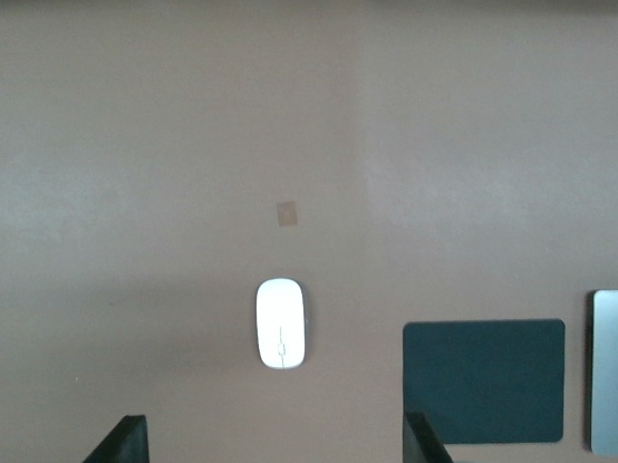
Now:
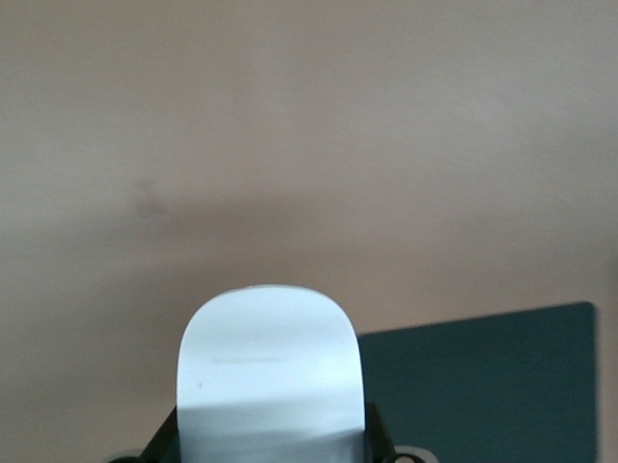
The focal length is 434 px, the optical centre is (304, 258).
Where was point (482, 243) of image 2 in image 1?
[495, 271]
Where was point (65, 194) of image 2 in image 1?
[235, 202]
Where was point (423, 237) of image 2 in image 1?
[458, 261]
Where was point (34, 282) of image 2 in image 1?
[199, 256]
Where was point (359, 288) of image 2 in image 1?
[414, 290]
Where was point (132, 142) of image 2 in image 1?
[286, 176]
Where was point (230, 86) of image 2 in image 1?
[353, 153]
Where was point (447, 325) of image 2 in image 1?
[468, 322]
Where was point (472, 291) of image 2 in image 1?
[486, 302]
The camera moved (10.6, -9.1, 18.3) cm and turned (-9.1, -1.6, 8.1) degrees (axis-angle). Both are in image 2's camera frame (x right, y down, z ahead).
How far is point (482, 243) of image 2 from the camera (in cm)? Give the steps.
Match in image 1: (495, 271)
Lens distortion: small
With the camera's turn undone = (495, 271) rotated by (9.1, 1.6, -8.1) degrees = (507, 173)
Parallax in y = 173 - 243 = -70 px
Pixels from centre = 173 - 258 = -85 px
Depth = (focal length * move down - pixels from centre * move ahead) / parallax = (434 * (-9.1) - (-85) * 18.3) / (-70) = (-3949.4 - (-1555.5)) / (-70) = -2393.9 / (-70) = 34.2 cm
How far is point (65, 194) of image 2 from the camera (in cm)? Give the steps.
Match in image 1: (235, 202)
Lens distortion: small
With the camera's turn undone = (235, 202) rotated by (9.1, 1.6, -8.1) degrees = (233, 140)
Parallax in x = 233 - 65 = 168 px
Pixels from centre = 233 - 304 = -71 px
Depth = (focal length * move right - pixels from centre * move ahead) / parallax = (434 * 10.6 - (-71) * 18.3) / 168 = (4600.4 - (-1299.3)) / 168 = 5899.7 / 168 = 35.1 cm
